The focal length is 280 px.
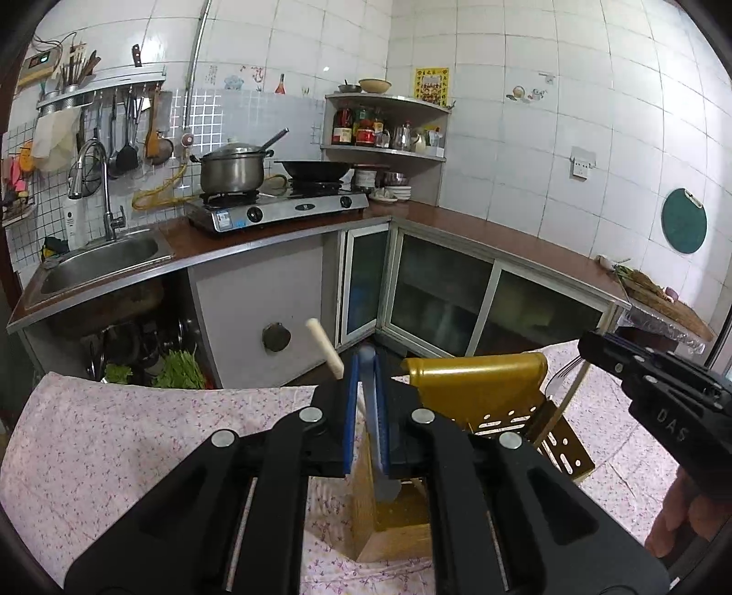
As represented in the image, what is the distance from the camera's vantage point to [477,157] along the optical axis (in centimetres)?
142.7

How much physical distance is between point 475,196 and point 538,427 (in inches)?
62.53

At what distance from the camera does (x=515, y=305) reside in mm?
1032

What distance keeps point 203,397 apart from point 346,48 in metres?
1.913

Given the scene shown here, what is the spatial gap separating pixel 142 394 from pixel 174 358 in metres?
0.669

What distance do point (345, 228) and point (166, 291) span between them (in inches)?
27.37

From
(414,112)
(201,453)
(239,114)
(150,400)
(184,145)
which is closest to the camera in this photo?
(201,453)

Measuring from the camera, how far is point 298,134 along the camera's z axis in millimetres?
1350

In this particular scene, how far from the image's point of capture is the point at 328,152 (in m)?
1.526

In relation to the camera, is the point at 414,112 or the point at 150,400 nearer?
the point at 150,400

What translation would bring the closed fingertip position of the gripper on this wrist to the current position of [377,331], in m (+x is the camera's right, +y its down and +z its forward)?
(0.067, 0.180, 1.416)

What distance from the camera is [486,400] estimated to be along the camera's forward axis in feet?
0.546

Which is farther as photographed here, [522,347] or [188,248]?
[522,347]

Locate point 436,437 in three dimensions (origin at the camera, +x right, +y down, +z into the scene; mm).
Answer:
(18, 38, 65)

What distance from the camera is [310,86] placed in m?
1.254

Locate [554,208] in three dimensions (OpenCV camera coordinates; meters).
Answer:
(1.016, -0.452, 1.229)

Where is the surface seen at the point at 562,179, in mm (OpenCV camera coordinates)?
(1047, -596, 1144)

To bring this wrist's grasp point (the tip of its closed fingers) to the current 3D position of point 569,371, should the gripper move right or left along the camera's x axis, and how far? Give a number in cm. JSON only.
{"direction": "right", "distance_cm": 15.4}

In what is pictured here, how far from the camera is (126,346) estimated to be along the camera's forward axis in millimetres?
775

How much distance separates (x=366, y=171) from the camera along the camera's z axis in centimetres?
164.4

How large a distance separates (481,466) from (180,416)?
1.077 feet

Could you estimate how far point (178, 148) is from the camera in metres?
0.895

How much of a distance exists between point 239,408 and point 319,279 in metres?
0.913

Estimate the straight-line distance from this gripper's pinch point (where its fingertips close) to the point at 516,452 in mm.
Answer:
85

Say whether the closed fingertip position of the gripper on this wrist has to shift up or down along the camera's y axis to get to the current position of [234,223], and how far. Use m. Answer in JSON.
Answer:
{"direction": "up", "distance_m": 0.243}

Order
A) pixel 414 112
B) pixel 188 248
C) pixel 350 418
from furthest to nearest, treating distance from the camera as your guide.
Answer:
pixel 414 112, pixel 188 248, pixel 350 418

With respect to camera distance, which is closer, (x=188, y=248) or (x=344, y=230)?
(x=188, y=248)
